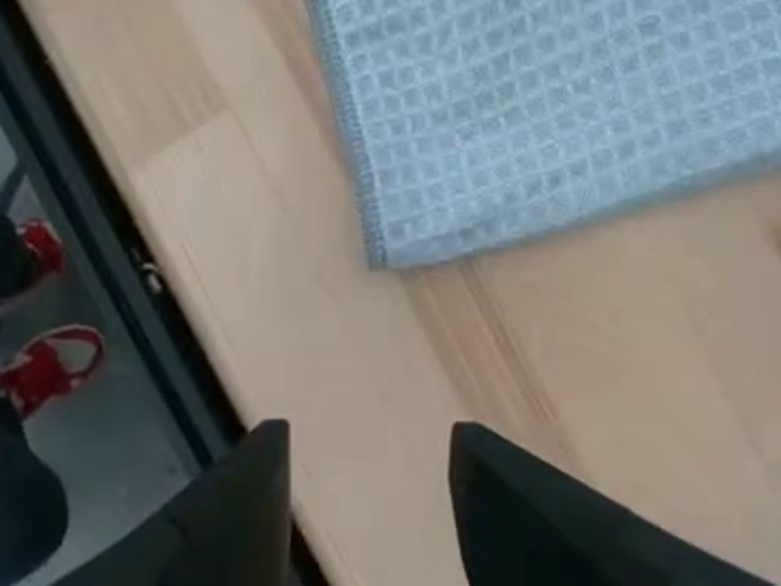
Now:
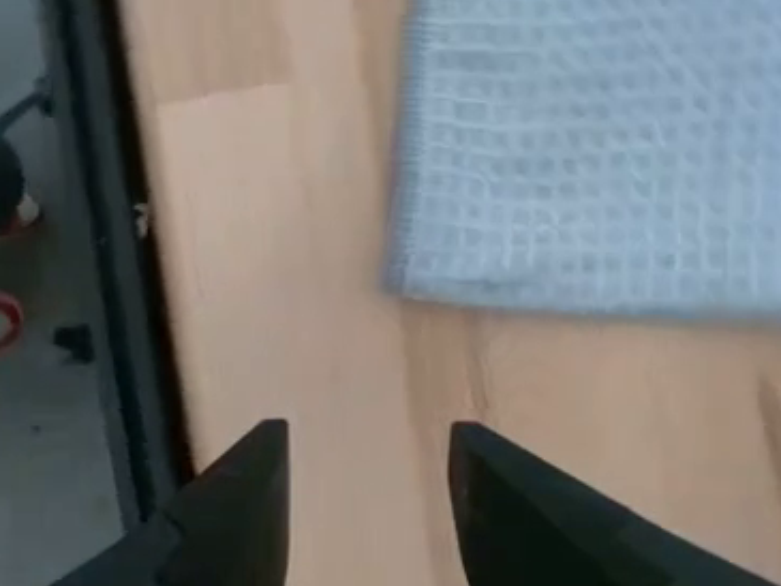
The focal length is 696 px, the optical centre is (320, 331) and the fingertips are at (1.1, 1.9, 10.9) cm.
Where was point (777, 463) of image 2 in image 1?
out of view
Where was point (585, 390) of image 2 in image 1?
[596, 296]
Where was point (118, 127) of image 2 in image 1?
[101, 200]
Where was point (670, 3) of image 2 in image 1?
out of view
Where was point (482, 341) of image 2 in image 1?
[483, 282]
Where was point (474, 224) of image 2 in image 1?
[433, 179]
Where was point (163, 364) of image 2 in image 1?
[208, 387]
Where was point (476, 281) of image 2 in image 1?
[452, 232]
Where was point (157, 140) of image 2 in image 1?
[136, 198]
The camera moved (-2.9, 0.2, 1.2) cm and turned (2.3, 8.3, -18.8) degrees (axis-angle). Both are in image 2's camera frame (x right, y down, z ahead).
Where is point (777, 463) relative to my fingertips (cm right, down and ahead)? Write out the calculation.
Match in image 1: out of view, so can't triangulate
Depth by eye ~ 19.8 cm
Right of the camera ~ 13.2 cm
Down from the camera ~ 3.8 cm
From the fingertips = (right, down, depth) - fingertips = (13.2, 3.8, 19.8) - (1.1, 1.9, 10.9) = (12.1, 1.9, 8.9) cm
Between the fingers? no
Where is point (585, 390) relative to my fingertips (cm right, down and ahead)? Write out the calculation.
Match in image 1: (596, 296)
Lens distortion: small
Corrected for the turn = (596, 296) rotated by (-2.3, -8.3, 18.8) degrees = (479, 395)
Disparity in x = 479 - 585 = -106 px
Pixels from centre = 479 - 320 = 159 px
Depth = (focal length * move right - pixels from centre * move ahead) / disparity = (696 * (-2.9) - 159 * 1.2) / (-106) = (-2018.4 - 190.8) / (-106) = -2209.2 / (-106) = 20.8 cm
Right of the camera = (x - centre x) * depth / focal length = (585 - 320) * 20.8 / 696 = 7.9 cm
Down from the camera = (y - centre y) * depth / focal length = (390 - 331) * 20.8 / 696 = 1.8 cm
From the fingertips = (right, down, depth) - fingertips = (7.9, 1.8, 20.8) - (1.1, 1.9, 10.9) = (6.8, -0.1, 9.9) cm
Between the fingers? no
